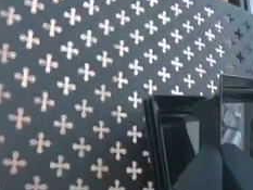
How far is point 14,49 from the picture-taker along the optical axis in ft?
0.457

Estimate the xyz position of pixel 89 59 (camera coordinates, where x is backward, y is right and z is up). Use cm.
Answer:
(-15.4, -1.5, 1.5)

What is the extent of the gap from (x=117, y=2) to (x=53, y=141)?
7.2cm

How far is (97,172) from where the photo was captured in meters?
0.142

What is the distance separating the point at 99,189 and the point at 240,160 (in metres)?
0.068

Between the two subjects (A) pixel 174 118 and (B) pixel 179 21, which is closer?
(A) pixel 174 118

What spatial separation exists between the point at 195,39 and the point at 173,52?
0.064 feet

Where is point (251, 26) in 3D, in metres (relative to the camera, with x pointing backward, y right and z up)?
(-0.219, 0.081, 0.044)

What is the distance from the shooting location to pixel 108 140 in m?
0.148

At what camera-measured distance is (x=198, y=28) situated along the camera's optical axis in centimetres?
19.2

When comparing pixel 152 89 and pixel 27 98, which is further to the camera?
pixel 152 89

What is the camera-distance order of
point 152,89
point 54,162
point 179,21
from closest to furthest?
point 54,162 < point 152,89 < point 179,21

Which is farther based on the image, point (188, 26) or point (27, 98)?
point (188, 26)

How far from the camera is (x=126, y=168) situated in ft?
0.486

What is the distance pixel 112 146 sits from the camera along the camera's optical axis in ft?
0.485

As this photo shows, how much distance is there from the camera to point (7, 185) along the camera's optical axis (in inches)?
4.93

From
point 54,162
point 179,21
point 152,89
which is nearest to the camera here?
point 54,162

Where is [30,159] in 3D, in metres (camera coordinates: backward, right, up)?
(-0.131, -0.033, -0.023)

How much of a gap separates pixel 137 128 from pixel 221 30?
0.087 m

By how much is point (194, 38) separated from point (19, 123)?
0.101 metres

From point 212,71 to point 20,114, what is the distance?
10.3cm

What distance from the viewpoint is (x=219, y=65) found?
19.3 centimetres

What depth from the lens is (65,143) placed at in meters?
0.139
